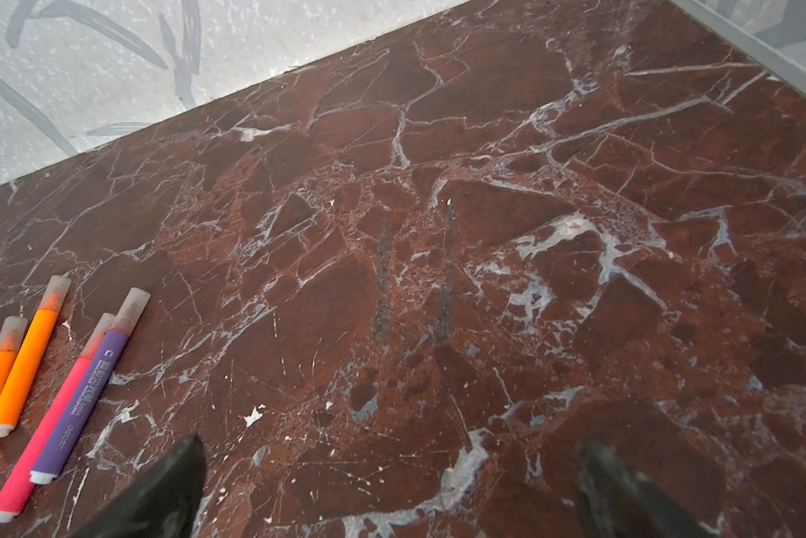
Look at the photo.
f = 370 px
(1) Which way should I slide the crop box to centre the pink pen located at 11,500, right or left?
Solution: left
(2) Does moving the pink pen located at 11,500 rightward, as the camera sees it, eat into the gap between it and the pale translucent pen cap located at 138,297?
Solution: yes
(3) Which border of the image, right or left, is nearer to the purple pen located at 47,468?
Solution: left
